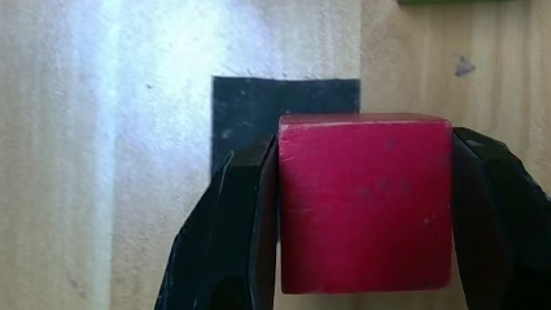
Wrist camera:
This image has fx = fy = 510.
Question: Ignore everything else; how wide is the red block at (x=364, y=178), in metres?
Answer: ~0.038 metres

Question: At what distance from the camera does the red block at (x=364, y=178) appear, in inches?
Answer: ~4.5 inches

